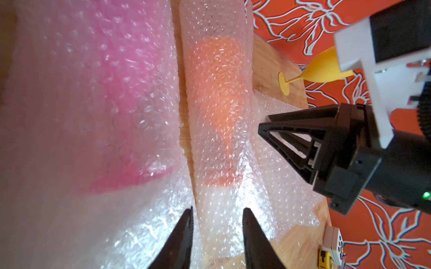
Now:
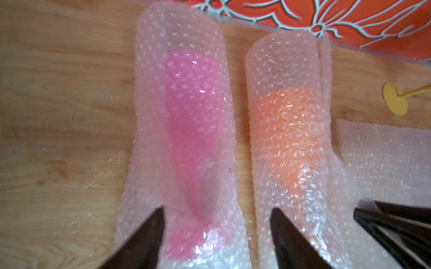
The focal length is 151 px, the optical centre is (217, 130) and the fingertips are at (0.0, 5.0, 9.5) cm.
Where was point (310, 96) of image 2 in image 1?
[239, 45]
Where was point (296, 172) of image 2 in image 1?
[227, 107]
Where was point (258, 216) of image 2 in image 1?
[195, 159]
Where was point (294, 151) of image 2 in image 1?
[226, 89]
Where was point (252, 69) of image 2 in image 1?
[187, 15]
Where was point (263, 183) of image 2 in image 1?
[199, 125]
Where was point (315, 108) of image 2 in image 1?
[242, 56]
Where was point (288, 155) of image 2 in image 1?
[221, 93]
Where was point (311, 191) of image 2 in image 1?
[239, 121]
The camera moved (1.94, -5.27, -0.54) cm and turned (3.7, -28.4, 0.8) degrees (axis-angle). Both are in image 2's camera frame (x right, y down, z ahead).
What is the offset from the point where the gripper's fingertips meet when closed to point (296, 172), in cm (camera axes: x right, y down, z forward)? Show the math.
Match in image 1: (227, 107)
Lens distortion: small, but non-square pixels can throw off triangulation
Depth ≈ 17.1 cm
Right of the camera ≈ 8.9 cm
Down from the camera ≈ 4.4 cm
Offset = (right, down, depth) - fingertips = (8.9, 4.4, 17.1) - (0.0, 5.0, 9.5) = (8.9, -0.6, 7.6) cm
Is that point where the fingertips would close? no
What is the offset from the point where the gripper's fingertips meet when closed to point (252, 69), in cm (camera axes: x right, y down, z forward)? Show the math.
Match in image 1: (187, 15)
Lens distortion: small
Without the rotation = (187, 15) rotated by (-3.7, 28.4, -0.8) degrees = (262, 27)
Parallax in y = 27 - 69 = -42 px
Pixels from centre = 27 - 130 = -103 px
Depth = (focal length · move down - pixels from centre · move ahead) / parallax = (151 · (-5.27) - (-103) · (-0.54)) / (-42) = (-795.77 - 55.62) / (-42) = -851.39 / (-42) = 20.3 cm
Right of the camera ≈ 4.7 cm
Down from the camera ≈ -7.7 cm
Offset = (right, down, depth) - fingertips = (4.7, -7.7, 20.3) - (0.0, 5.0, 9.5) = (4.7, -12.7, 10.8) cm
Is that point where the fingertips would close? no
